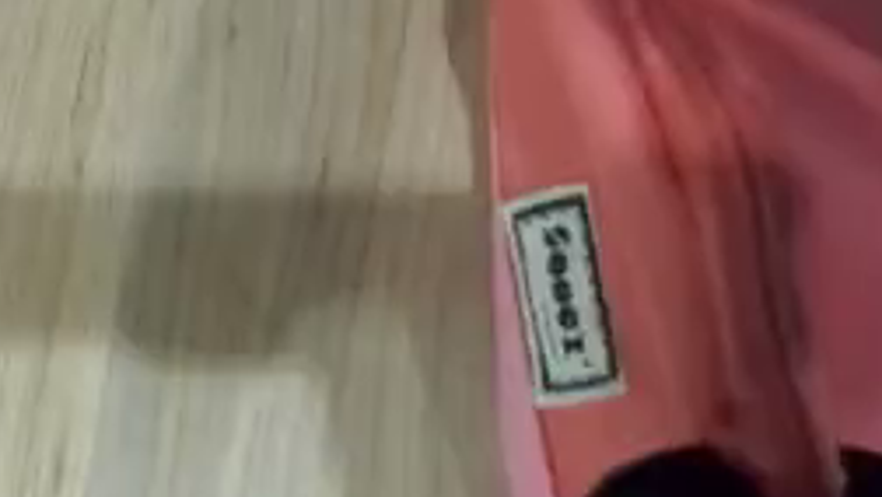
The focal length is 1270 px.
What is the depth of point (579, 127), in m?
0.197
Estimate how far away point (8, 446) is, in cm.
24.6
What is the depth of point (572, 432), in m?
0.204
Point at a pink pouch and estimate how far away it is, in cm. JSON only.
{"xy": [743, 36], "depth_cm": 20.1}
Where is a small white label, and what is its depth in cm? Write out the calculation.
Location: (551, 222)
Opposite edges: (544, 193), (581, 400)
Span in the image = √((581 - 544)² + (400 - 193)²) = 210 px
Actual span ≈ 3.3 cm
Distance from the camera = focal length · actual span / span in the image = 1270 · 3.3 / 210 = 20.0 cm
